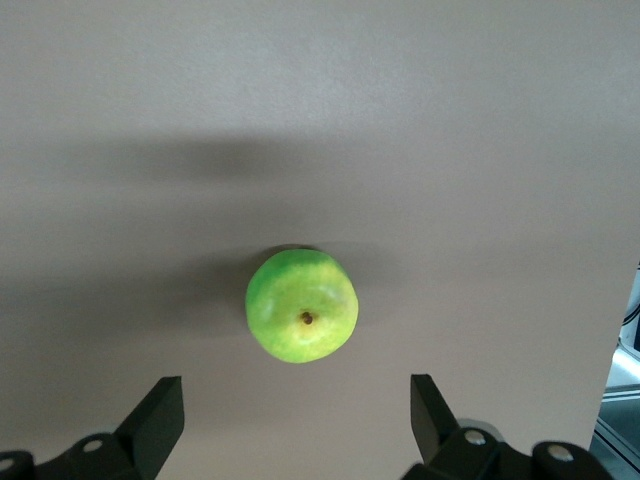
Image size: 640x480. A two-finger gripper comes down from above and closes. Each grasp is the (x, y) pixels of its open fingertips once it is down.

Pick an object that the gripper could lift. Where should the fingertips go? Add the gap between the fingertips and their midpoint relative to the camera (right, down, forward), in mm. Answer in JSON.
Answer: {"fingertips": [[240, 312], [359, 286]], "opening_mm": 90, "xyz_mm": [-16, 43, 288]}

